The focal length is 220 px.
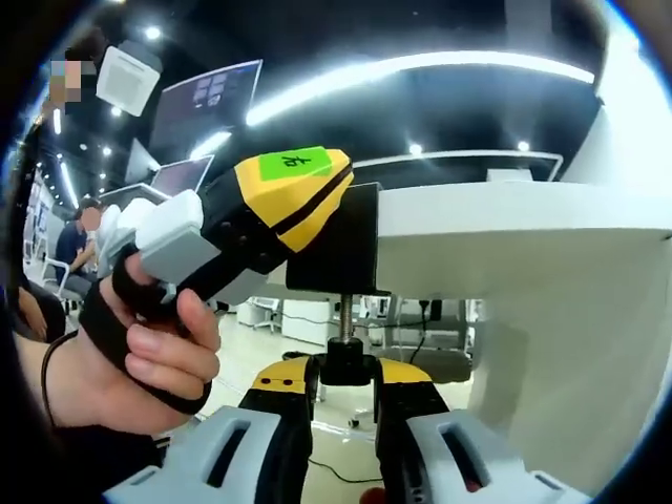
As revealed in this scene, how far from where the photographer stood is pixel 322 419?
0.964 meters

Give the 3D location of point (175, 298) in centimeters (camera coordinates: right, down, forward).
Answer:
(-7.7, 2.1, 7.7)

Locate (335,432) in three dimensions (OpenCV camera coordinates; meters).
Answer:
(-0.053, 0.901, 0.840)

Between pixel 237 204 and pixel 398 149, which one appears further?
pixel 398 149

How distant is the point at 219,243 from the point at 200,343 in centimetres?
5.8

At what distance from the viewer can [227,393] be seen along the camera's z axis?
107.8 cm

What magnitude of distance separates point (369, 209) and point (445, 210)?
0.036 metres

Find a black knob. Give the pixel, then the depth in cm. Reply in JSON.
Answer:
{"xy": [347, 360], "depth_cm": 10.3}

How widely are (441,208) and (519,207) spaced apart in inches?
1.50

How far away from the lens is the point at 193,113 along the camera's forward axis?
2.168 feet

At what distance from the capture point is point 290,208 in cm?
8.4

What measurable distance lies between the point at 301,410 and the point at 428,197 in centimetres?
10.2

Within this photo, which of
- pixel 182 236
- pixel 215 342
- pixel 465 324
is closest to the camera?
pixel 182 236

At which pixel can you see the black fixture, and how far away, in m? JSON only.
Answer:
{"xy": [336, 239], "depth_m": 0.106}

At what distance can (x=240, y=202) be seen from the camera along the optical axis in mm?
69

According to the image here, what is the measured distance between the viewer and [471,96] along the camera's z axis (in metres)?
1.849

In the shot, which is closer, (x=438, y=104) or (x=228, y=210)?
(x=228, y=210)

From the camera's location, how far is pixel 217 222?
0.226ft

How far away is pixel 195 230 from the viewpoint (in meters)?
0.065

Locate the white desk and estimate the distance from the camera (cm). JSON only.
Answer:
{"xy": [504, 226], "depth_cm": 7.8}
